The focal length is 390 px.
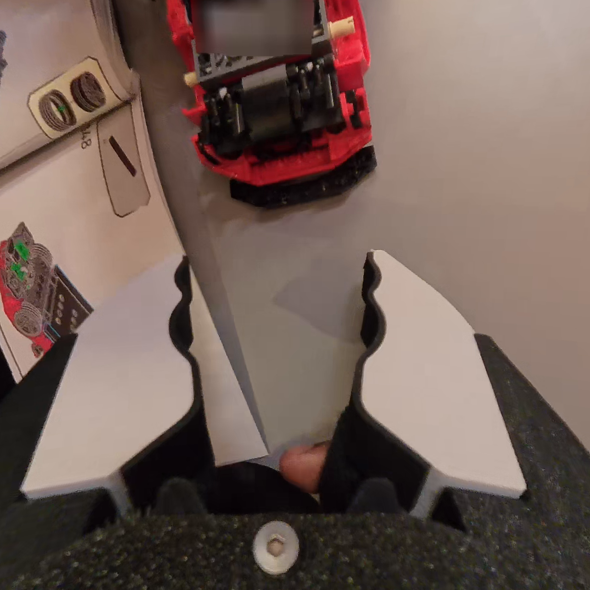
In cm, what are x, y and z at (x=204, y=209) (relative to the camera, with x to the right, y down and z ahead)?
(-4.3, -4.1, 18.0)

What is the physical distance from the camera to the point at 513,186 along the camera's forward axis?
14.8cm

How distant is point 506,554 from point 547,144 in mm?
142

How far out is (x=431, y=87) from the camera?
0.496 feet

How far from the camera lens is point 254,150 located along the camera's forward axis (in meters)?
0.147

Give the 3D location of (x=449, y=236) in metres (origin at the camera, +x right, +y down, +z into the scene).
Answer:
(0.061, -0.024, 0.155)

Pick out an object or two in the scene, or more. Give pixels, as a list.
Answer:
- lego car [261, 18]

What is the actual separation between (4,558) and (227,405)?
0.431 ft

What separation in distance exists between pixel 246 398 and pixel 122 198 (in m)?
0.109

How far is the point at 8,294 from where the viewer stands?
0.655ft

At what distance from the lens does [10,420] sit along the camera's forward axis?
6.9 centimetres

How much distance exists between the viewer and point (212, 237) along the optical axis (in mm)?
180

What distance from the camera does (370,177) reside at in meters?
0.160

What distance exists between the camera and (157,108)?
0.592ft
